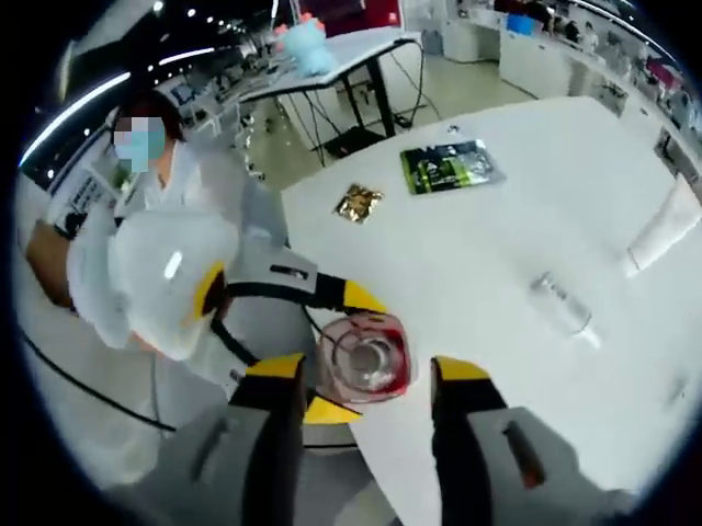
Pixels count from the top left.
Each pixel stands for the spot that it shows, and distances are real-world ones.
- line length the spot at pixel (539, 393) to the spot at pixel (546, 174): 33 centimetres
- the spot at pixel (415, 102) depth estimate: 167 centimetres
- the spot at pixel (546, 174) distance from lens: 28 centimetres
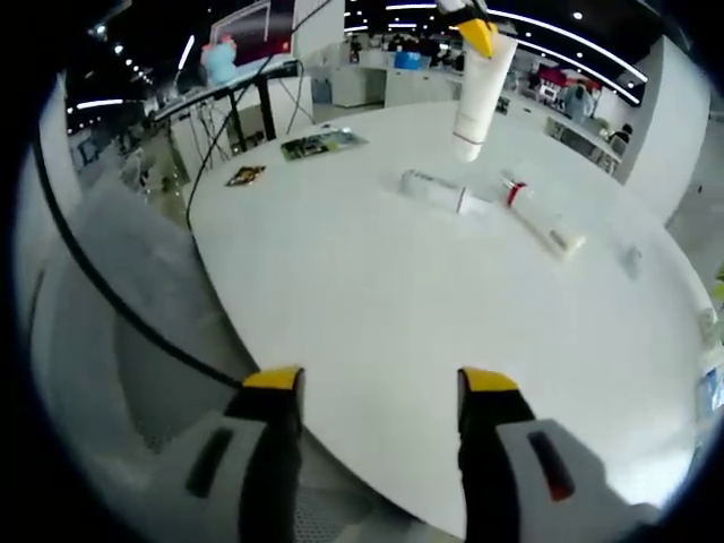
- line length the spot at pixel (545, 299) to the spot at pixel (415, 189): 21 centimetres
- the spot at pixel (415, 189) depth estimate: 29 centimetres
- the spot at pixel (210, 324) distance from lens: 18 centimetres
